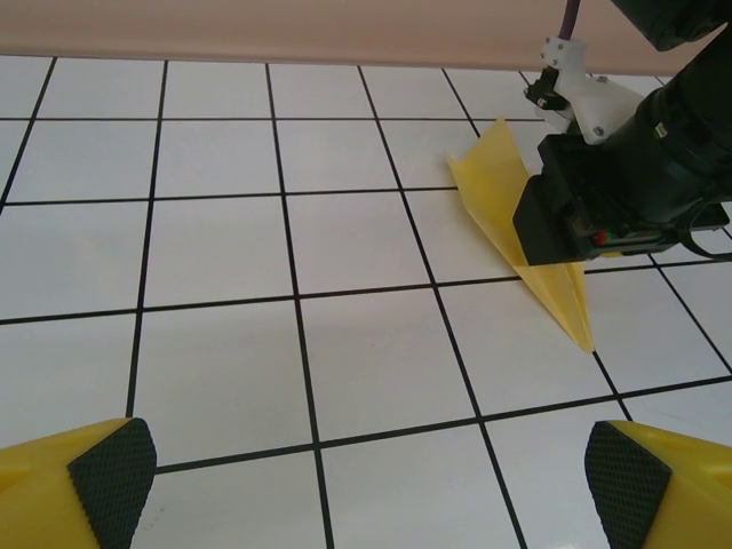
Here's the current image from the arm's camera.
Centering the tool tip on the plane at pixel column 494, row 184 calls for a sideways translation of 10.6 cm right.
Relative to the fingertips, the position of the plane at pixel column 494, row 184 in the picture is higher.
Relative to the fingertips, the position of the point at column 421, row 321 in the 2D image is higher.
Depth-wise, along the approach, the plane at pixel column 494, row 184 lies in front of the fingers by 30.3 cm.
